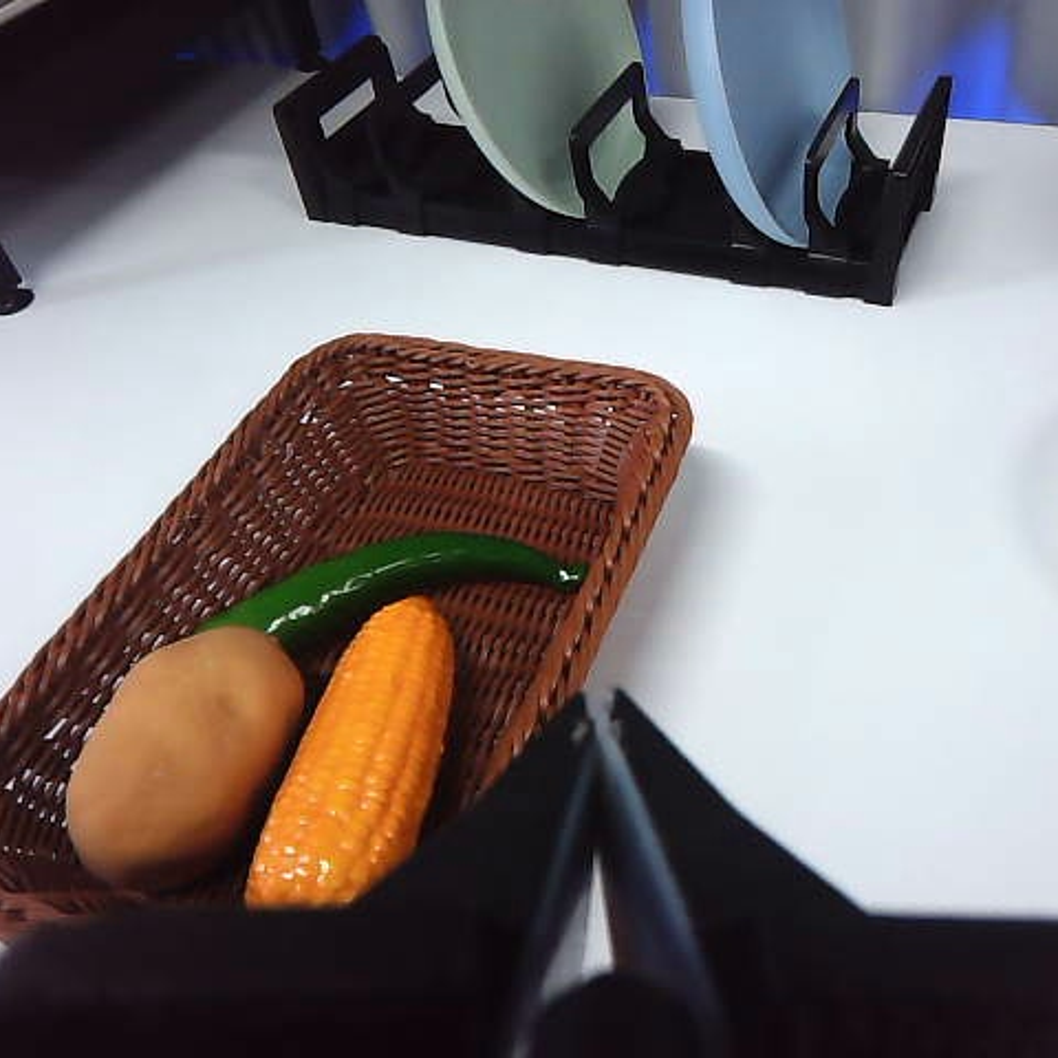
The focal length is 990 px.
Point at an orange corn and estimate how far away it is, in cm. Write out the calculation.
Position in the image: (353, 794)
Edges: (303, 738), (430, 789)
Span in pixels = √((430 − 303)² + (789 − 738)²) = 137 px
Real span ≈ 4.6 cm
Distance from the camera = focal length × real span ÷ span in pixels = 990 × 4.6 ÷ 137 = 33.2 cm
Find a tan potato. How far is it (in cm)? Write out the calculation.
Position in the image: (188, 748)
Edges: (104, 717), (265, 798)
Span in pixels = √((265 − 104)² + (798 − 717)²) = 180 px
Real span ≈ 5.8 cm
Distance from the camera = focal length × real span ÷ span in pixels = 990 × 5.8 ÷ 180 = 31.9 cm
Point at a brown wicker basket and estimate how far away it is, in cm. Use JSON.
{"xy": [384, 439], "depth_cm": 49.5}
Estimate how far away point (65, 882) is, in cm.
33.5
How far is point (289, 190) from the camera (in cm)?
74.6
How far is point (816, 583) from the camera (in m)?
0.440
